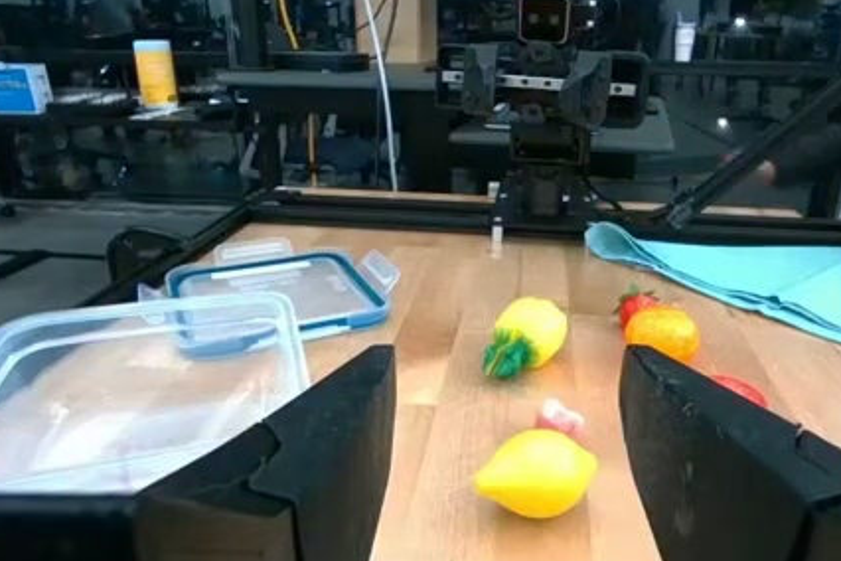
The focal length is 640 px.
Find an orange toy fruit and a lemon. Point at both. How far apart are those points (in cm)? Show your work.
Orange toy fruit: pixel (660, 328), depth ≈ 46.7 cm
Lemon: pixel (534, 477), depth ≈ 31.4 cm
Gap across the image ≈ 12.5 cm
Depth gap = 46.7 − 31.4 = 15.3 cm
Straight-line distance = √(gap across the image² + depth gap²) = √(12.5² + 15.3²) = 19.8 cm
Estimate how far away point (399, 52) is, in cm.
125.3
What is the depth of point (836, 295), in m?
0.58
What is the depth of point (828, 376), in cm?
46.8
